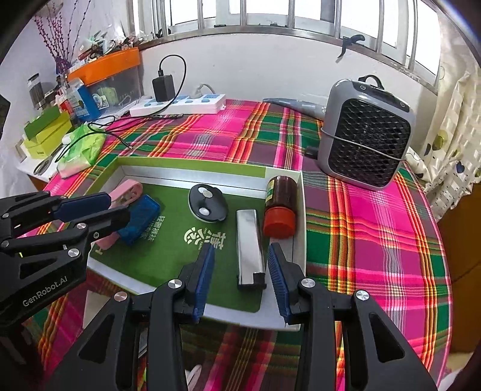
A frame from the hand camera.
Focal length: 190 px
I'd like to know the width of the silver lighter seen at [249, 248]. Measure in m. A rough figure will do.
The real-world width of the silver lighter seen at [249, 248] is close to 0.02 m.
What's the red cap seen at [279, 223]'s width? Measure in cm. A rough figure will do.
A grasp on the red cap seen at [279, 223] requires a jaw opening of about 3 cm.
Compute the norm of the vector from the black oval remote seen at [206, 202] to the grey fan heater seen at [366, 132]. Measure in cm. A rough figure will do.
From the black oval remote seen at [206, 202] to the grey fan heater seen at [366, 132] it is 19 cm.
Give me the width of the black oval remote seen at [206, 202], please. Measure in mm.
A gripper closing on the black oval remote seen at [206, 202] needs an opening of about 39 mm.
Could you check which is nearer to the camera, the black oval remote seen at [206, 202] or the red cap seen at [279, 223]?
Comparing how far the black oval remote seen at [206, 202] and the red cap seen at [279, 223] are from the camera, the nearer is the red cap.
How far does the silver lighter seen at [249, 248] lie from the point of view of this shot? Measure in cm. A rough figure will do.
In this image, the depth of the silver lighter seen at [249, 248] is roughly 15 cm.
